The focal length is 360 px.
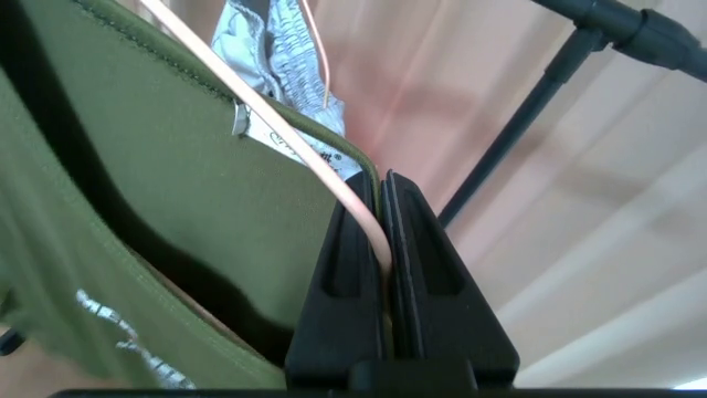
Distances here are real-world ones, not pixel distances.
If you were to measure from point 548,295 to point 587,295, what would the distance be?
8.1cm

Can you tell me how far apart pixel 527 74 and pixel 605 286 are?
49.4 cm

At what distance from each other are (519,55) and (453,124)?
6.45 inches

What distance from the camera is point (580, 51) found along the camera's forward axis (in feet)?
0.936

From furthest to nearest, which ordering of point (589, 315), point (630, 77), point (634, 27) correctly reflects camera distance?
point (589, 315), point (630, 77), point (634, 27)

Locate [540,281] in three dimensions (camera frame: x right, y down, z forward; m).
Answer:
(0.446, 0.190, 0.846)

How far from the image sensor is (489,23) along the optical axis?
56.5 cm

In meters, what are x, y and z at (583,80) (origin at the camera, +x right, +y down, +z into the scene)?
(0.388, -0.202, 0.596)

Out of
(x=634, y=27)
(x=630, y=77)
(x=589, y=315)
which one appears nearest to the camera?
(x=634, y=27)

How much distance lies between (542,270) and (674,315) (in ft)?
0.817

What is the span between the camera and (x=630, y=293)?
2.441 feet

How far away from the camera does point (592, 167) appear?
668mm

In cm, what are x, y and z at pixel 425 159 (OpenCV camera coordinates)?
(15.8, -8.7, 76.8)

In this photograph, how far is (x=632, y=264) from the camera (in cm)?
71.5

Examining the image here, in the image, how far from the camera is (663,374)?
0.811m

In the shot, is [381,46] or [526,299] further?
[526,299]

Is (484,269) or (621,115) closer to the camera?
(621,115)

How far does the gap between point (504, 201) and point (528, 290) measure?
0.255m

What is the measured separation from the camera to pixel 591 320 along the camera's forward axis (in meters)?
0.824

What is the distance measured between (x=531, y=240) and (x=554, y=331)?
0.893 feet

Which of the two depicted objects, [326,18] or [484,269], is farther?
[484,269]

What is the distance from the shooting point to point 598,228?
0.723m

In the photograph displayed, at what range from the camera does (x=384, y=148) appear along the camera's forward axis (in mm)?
787
